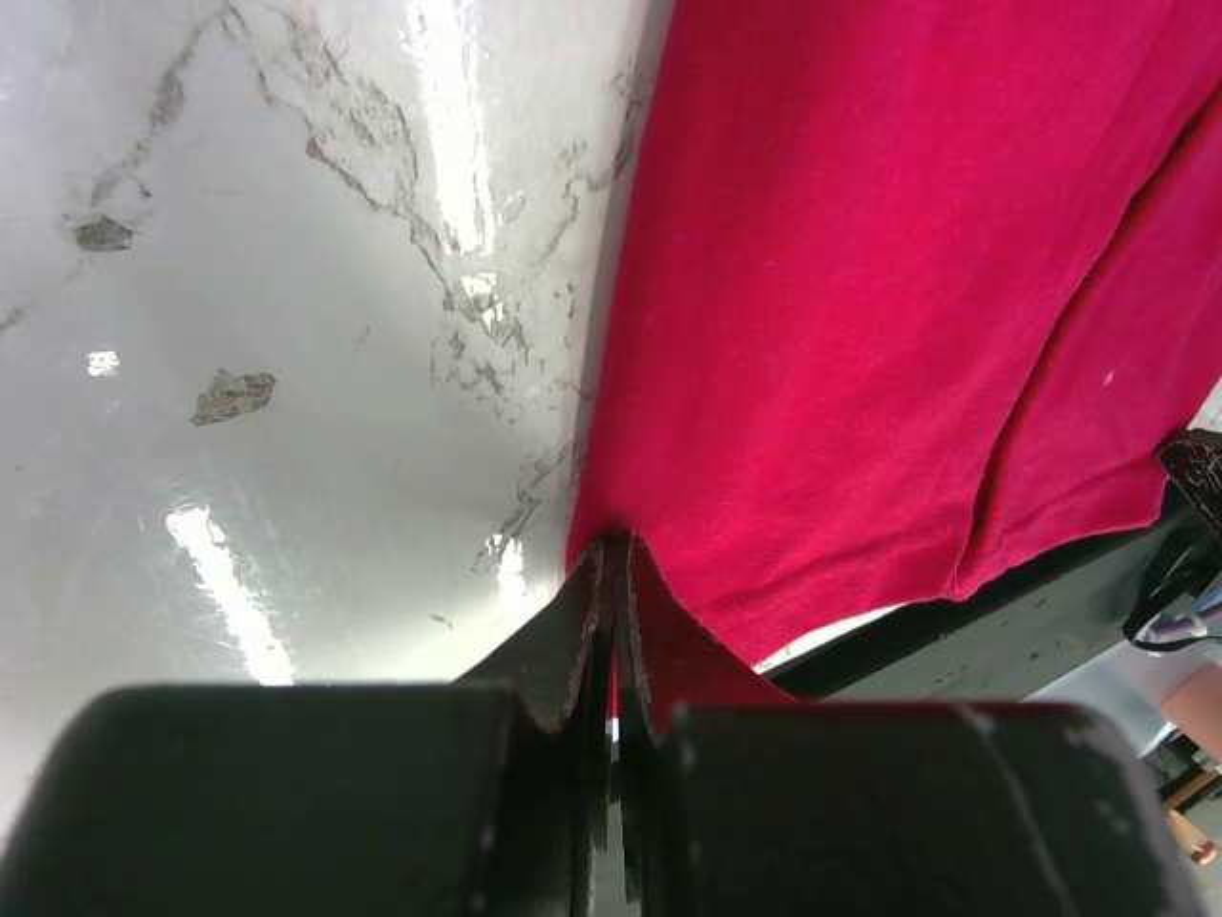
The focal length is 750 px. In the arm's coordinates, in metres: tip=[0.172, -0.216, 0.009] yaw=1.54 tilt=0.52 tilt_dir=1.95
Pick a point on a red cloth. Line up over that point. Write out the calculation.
Red cloth: pixel (913, 333)
Where the gripper would land: (605, 544)
Gap right in the image ~ 0.071 m
Gap up in the image ~ 0.031 m
Image right, in the arm's axes = (cos(yaw), sin(yaw)) = (cos(1.54), sin(1.54)) = (0.031, 1.000)
Image up, in the arm's axes = (-sin(yaw), cos(yaw)) = (-1.000, 0.031)
Move = gap right * image right + gap up * image up = 0.071 * (0.031, 1.000) + 0.031 * (-1.000, 0.031) = (-0.029, 0.072) m
Target = tip + move = (0.172, -0.216) + (-0.029, 0.072) = (0.143, -0.144) m
Length of the move = sqrt((-0.029)**2 + 0.072**2) = 0.078 m
Already lined up (within 0.02 m)? 0.078 >= 0.02, so no
